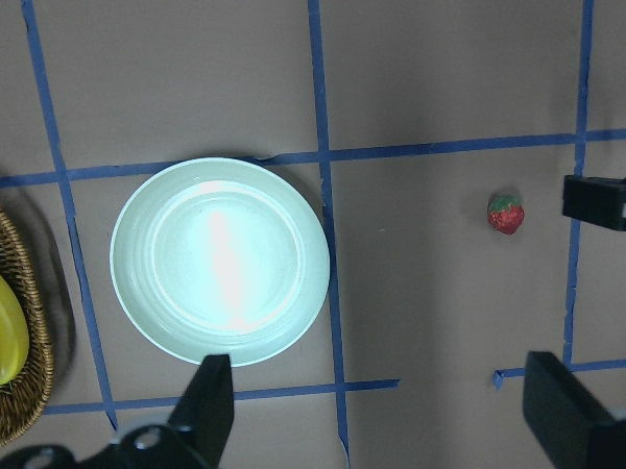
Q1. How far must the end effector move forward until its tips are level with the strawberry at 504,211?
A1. 0.291m or so.

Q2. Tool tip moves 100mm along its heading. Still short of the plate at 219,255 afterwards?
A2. Yes.

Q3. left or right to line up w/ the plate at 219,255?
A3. Confirmed: left.

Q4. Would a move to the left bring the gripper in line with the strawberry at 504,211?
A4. No.

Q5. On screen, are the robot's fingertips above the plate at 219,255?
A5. No.

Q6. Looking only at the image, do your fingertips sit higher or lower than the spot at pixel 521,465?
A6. In the image, the fingertips appear higher than the spot at pixel 521,465.

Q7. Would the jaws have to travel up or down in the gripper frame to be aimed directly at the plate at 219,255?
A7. Move down.

